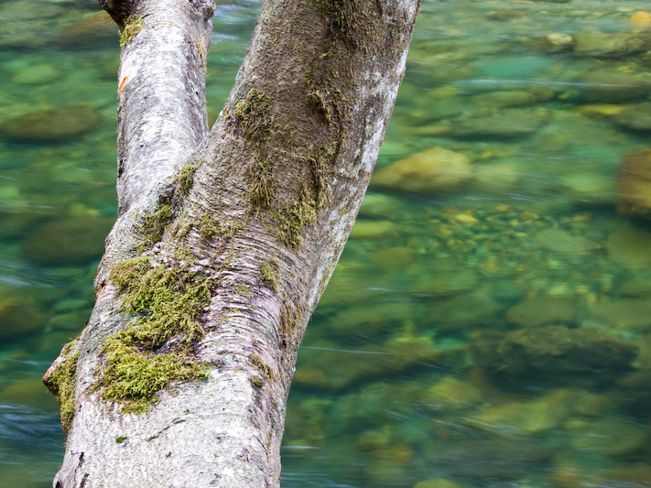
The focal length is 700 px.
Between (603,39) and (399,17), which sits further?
(603,39)

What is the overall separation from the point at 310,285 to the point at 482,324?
116 inches

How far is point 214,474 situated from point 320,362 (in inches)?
122

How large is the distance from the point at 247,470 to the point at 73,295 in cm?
384

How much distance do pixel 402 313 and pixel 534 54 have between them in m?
4.98

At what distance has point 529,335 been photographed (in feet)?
14.0

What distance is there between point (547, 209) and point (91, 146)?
4.06m

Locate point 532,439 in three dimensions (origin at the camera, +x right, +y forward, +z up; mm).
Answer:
(1066, 3607, -1005)

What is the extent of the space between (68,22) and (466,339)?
7179 millimetres

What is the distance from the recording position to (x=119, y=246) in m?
1.70

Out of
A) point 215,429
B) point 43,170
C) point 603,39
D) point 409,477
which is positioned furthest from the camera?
point 603,39

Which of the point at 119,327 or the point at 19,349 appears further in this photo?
the point at 19,349

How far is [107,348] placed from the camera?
53.5 inches

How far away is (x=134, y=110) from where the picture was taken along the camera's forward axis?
2.40 metres

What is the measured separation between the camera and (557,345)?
4.17m

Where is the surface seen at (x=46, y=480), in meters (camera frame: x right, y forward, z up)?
(-1.39, 3.46, -1.18)

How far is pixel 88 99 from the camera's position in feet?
23.5

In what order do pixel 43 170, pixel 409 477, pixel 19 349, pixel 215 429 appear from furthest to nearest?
pixel 43 170 → pixel 19 349 → pixel 409 477 → pixel 215 429

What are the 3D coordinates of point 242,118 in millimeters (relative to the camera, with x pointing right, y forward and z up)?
(-183, 1527, 275)

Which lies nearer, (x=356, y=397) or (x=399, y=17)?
(x=399, y=17)

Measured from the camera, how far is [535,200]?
5741 millimetres

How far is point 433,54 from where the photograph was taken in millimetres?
8533

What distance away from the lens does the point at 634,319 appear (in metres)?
4.41
